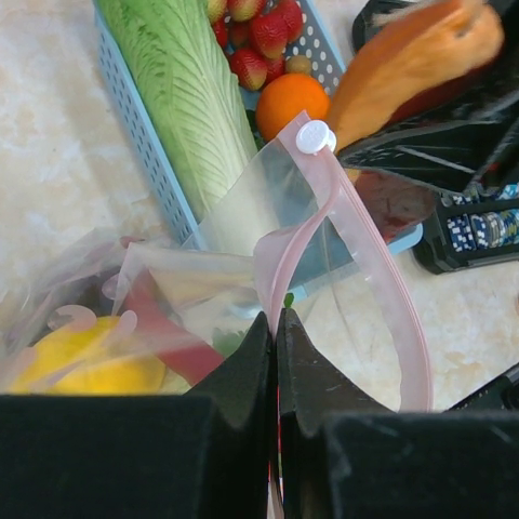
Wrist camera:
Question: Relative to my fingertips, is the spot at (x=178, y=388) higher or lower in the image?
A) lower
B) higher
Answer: A

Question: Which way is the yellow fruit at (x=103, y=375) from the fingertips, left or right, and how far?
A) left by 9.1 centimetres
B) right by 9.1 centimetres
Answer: A

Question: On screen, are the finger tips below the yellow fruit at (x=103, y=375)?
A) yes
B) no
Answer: B

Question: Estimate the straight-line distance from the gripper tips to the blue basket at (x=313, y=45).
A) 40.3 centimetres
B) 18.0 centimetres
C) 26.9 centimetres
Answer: A

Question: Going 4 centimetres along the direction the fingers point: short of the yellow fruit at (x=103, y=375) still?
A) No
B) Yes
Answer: A

